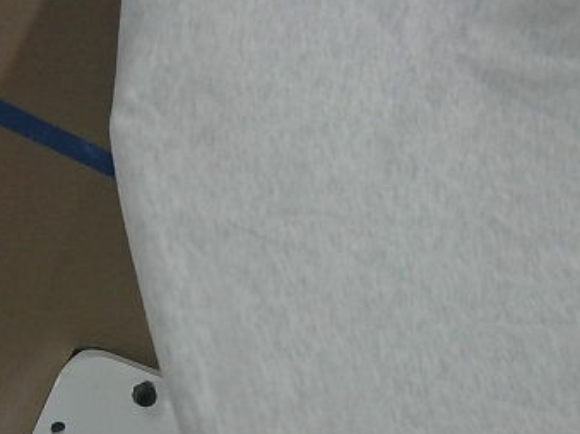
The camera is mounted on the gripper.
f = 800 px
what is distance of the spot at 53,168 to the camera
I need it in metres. 0.343
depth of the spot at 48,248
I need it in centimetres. 34.7
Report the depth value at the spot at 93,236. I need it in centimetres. 35.1
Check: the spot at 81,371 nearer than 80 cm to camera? yes
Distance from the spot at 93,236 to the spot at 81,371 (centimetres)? 6.1
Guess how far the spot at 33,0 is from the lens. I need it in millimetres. 337
